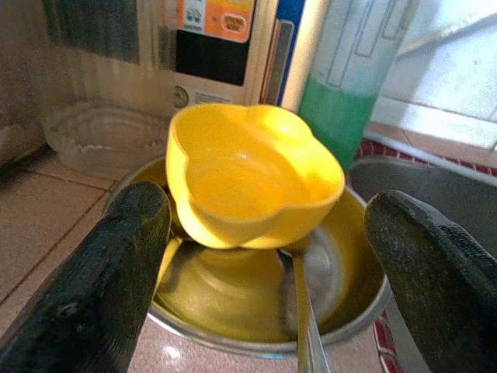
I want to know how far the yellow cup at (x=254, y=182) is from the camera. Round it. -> About 21 cm
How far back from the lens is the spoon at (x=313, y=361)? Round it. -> About 12 cm
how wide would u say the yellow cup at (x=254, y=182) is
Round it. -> About 10 cm
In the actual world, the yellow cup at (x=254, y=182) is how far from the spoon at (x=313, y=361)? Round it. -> About 12 cm
